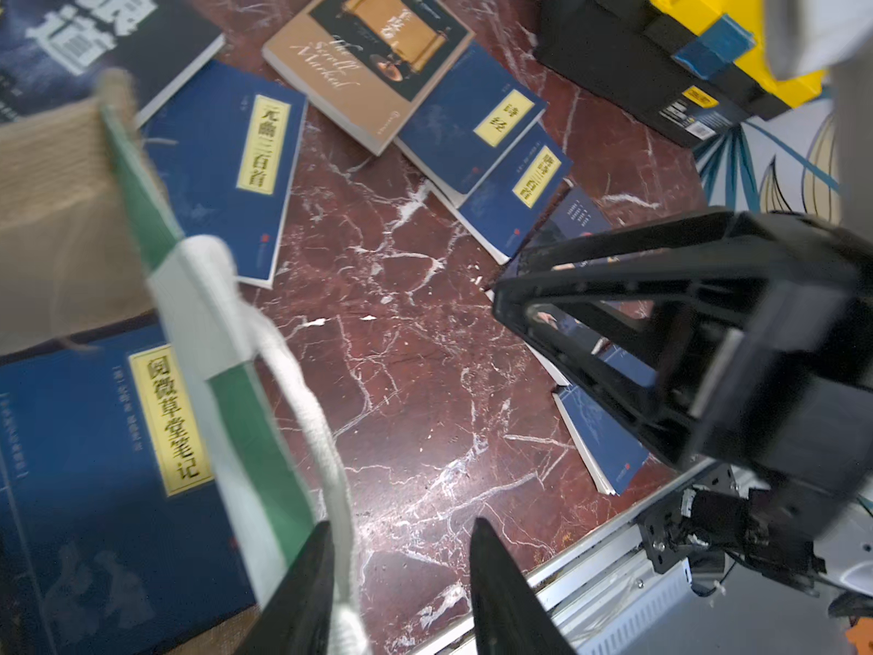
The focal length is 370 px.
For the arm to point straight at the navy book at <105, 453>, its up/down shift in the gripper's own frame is 8.9 cm down.
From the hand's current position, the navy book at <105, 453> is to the left.
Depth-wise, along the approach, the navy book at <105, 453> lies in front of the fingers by 11.6 cm.
